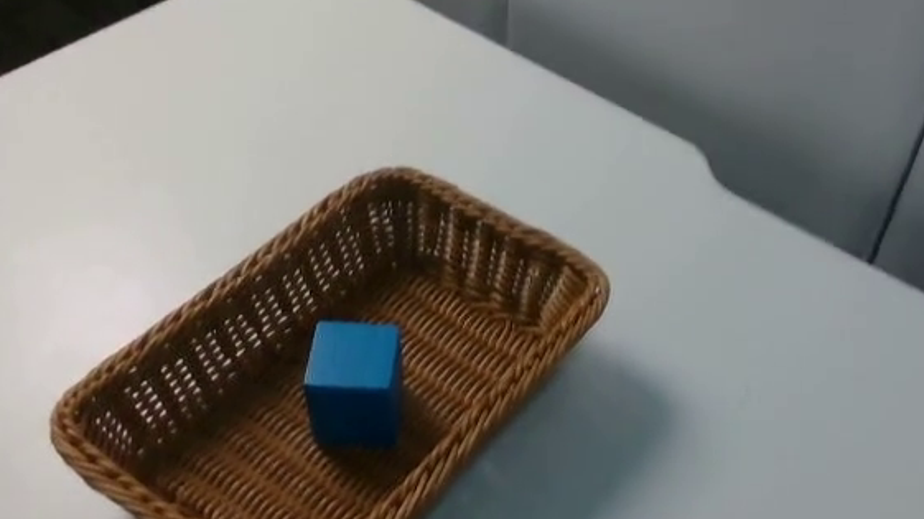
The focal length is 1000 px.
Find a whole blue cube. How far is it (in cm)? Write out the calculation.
Position in the image: (354, 378)
Opposite edges: (353, 323), (353, 445)
Size in the image = 445 − 323 = 122 px
Actual size ≈ 7.2 cm
Depth = focal length × actual size / size in the image = 1000 × 7.2 / 122 = 59.0 cm
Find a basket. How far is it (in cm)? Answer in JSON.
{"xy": [185, 427], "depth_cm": 60.1}
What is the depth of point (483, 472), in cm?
60.3
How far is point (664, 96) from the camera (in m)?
0.871
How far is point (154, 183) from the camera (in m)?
0.770
